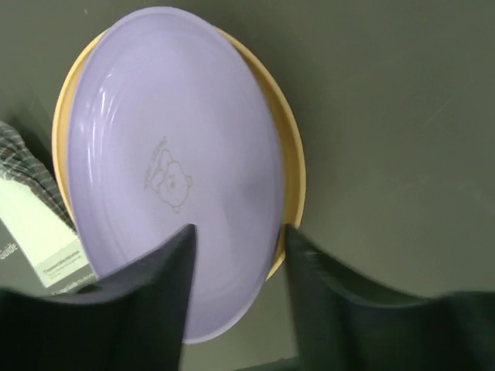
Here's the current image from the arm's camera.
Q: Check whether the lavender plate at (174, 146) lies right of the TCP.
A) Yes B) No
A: B
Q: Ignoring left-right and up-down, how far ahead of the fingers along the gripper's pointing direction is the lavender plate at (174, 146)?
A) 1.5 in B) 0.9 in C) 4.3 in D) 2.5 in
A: D
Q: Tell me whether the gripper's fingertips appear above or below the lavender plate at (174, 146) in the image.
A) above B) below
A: B
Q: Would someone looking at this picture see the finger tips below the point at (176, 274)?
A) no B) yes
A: A
